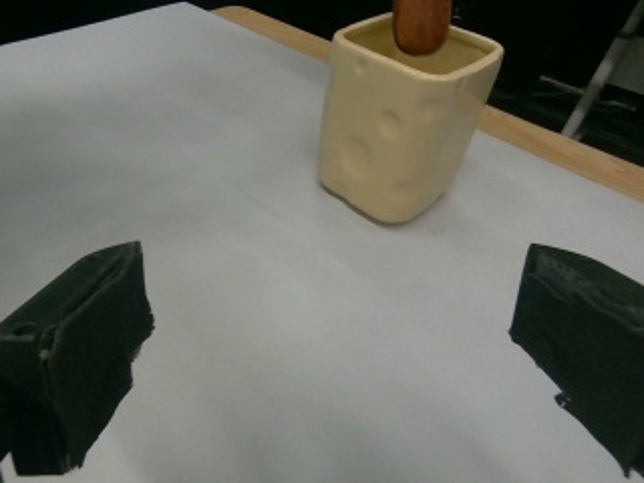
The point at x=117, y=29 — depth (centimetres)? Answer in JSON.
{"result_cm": 50.8}
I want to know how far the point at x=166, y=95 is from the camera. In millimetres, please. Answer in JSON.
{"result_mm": 409}
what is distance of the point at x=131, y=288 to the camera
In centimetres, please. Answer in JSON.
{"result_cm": 8.0}
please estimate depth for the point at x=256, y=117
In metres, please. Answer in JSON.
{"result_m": 0.396}
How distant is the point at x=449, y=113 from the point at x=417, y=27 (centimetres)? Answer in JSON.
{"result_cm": 5.0}
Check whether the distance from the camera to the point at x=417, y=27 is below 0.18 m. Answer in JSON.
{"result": false}
